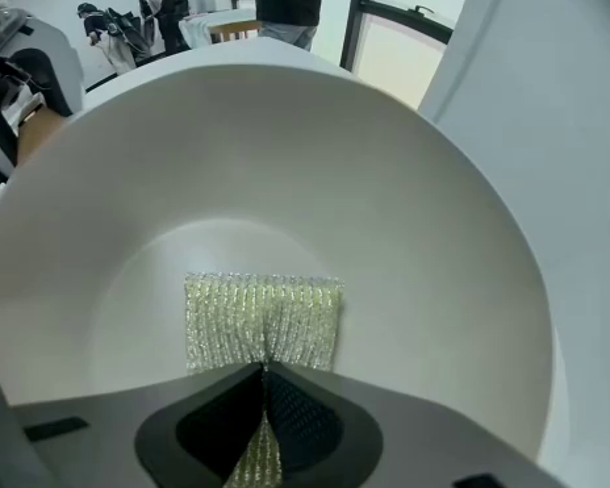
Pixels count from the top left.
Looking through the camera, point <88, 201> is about 10.3 cm away.
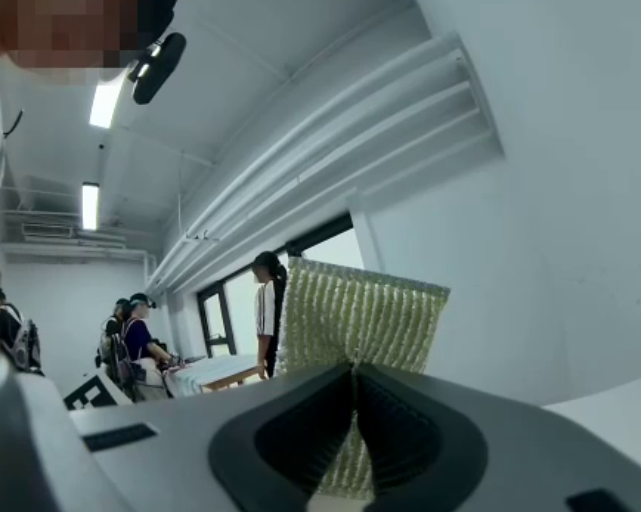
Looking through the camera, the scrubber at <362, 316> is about 11.7 cm away.
